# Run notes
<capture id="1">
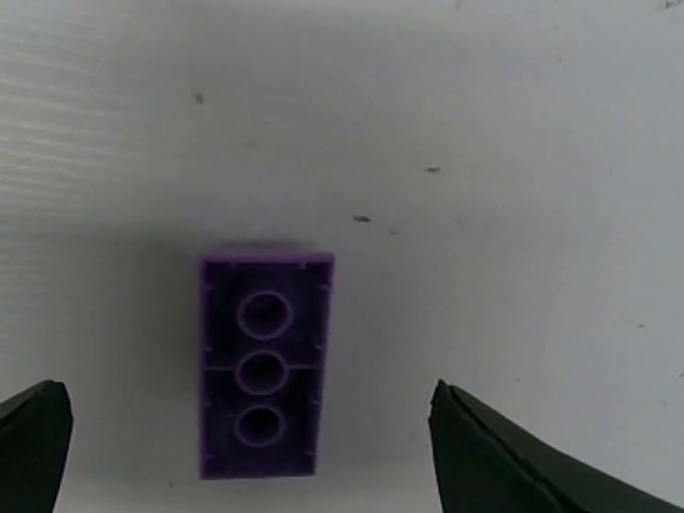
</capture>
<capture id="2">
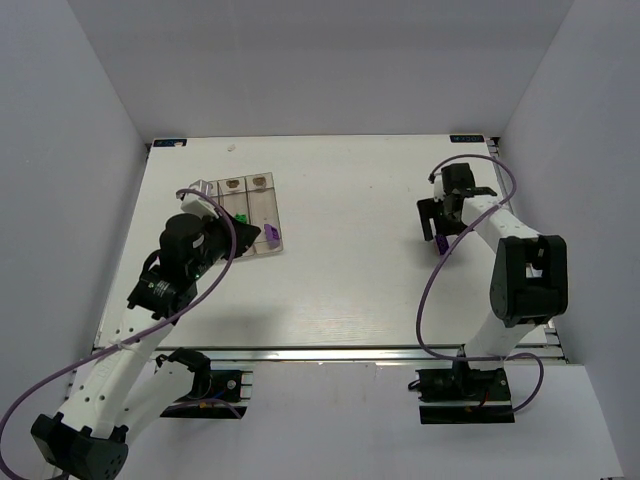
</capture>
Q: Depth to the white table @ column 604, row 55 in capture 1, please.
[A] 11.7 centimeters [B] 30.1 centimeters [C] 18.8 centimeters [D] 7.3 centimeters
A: C
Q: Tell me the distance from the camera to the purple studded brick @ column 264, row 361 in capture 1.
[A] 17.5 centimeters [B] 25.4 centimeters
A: A
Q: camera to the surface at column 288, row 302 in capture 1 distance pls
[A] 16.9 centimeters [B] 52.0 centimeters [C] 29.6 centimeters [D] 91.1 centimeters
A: A
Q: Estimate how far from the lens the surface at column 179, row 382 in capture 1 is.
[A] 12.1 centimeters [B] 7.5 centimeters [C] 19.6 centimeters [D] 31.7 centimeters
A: C
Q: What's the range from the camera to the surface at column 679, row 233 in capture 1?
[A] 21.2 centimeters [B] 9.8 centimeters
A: A
